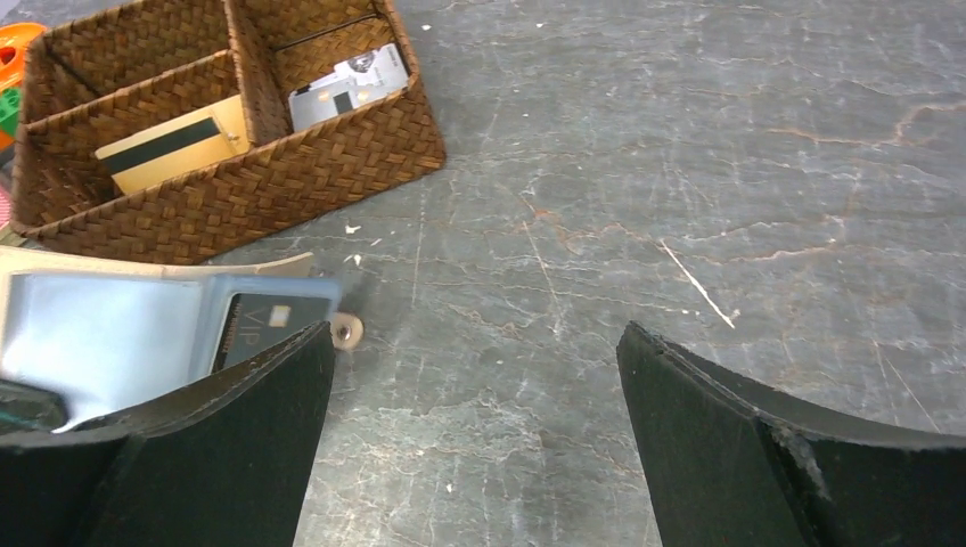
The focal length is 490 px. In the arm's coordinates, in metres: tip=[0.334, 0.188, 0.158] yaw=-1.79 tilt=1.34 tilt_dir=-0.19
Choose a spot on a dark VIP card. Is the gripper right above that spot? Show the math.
Dark VIP card: pixel (267, 318)
Spot straight below the gripper: (509, 416)
Offset right in the image ≈ -0.109 m
Offset up in the image ≈ 0.033 m
Image right, in the arm's axes = (cos(yaw), sin(yaw)) = (cos(-1.79), sin(-1.79)) = (-0.217, -0.976)
Image up, in the arm's axes = (-sin(yaw), cos(yaw)) = (0.976, -0.217)
Move = offset right × image right + offset up × image up = -0.109 × (-0.217, -0.976) + 0.033 × (0.976, -0.217) = (0.056, 0.099) m
Target = tip + move = (0.334, 0.188) + (0.056, 0.099) = (0.390, 0.287) m
Distance to move = √(0.056² + 0.099²) = 0.114 m
Lined up (within 0.02 m)? 0.114 ≥ 0.02, so no
